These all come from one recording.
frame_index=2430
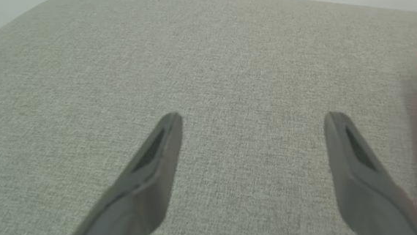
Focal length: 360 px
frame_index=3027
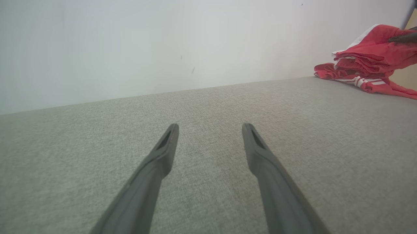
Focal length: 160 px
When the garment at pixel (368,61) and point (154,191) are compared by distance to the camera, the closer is point (154,191).
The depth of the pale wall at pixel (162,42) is 40.1 centimeters.
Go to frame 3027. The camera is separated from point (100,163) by 11.9 centimeters.
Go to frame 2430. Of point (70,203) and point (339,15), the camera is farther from point (339,15).
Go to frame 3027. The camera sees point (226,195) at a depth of 10.4 centimeters.
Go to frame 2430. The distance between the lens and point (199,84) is 27.1 centimeters.
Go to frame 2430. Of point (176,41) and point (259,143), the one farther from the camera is point (176,41).
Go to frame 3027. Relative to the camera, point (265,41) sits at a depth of 52.1 centimeters.
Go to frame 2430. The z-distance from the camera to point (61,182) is 21.2 centimeters.
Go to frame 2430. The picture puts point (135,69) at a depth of 29.3 centimeters.
